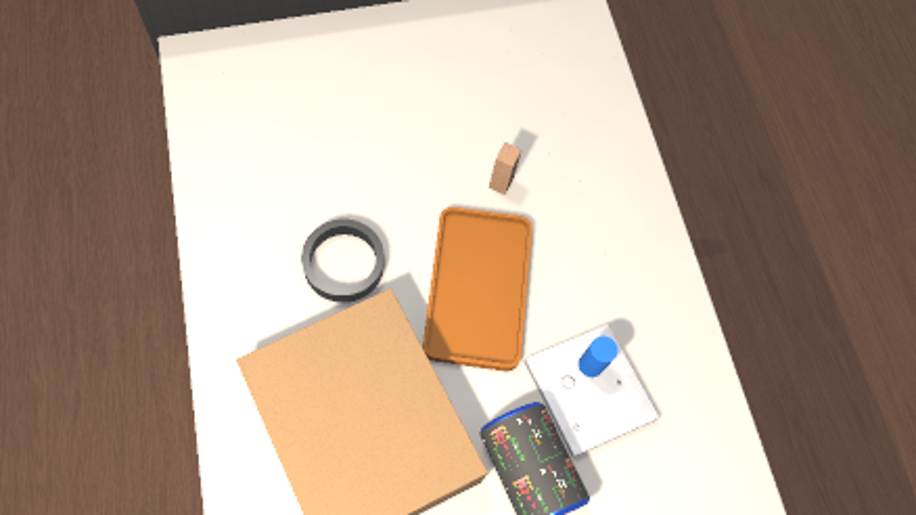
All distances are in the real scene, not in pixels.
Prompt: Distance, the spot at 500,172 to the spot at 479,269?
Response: Approximately 4.5 in

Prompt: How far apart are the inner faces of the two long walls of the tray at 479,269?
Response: Approximately 3.9 in

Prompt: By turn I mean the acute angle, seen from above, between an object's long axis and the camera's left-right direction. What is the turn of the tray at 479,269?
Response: Approximately 84°

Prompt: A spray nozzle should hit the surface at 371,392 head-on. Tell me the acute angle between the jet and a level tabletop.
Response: Approximately 90°

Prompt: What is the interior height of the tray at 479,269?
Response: Approximately 0.4 in

